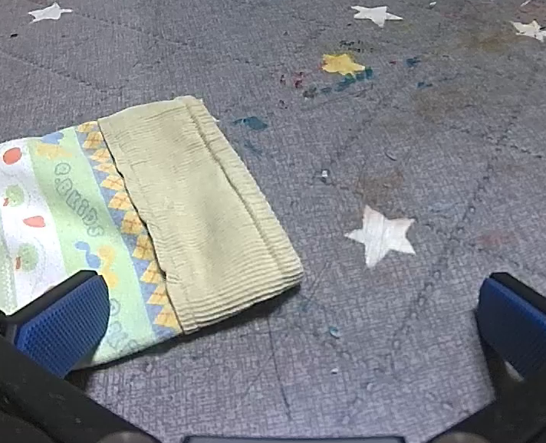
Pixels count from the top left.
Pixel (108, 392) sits 15.0 centimetres from the camera.
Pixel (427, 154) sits 21.8 centimetres from the camera.
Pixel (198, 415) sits 14.6 centimetres from the camera.
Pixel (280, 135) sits 22.9 centimetres from the camera.
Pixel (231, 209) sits 19.0 centimetres from the camera.
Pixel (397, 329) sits 16.2 centimetres from the camera.
